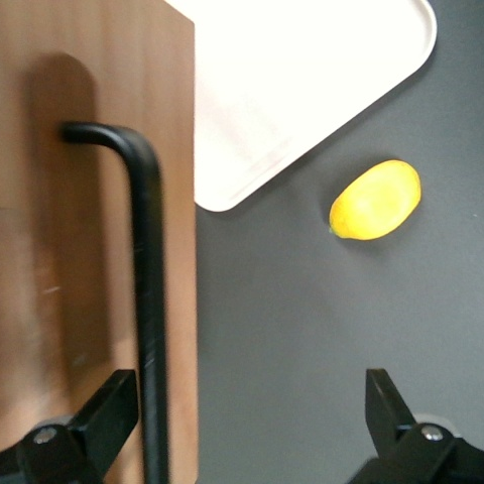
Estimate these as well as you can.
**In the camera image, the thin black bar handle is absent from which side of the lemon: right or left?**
Right

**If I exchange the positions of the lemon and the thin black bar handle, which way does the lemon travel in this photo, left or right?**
Left

